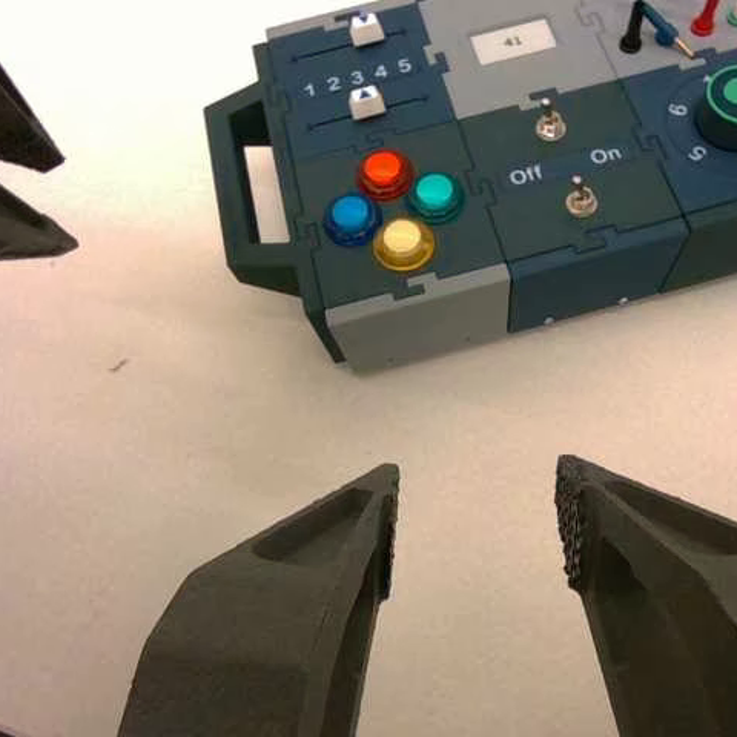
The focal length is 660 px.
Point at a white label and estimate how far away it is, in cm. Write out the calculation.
Position in the image: (515, 42)
Edges: (476, 51), (552, 33)
Apparent span = √((552 - 476)² + (51 - 33)²) = 78 px
Physical span ≈ 4.8 cm
Distance from the camera = focal length · physical span / apparent span = 660 · 4.8 / 78 = 40.6 cm
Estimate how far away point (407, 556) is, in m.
0.380
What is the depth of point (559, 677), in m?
0.352
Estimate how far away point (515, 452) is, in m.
0.396
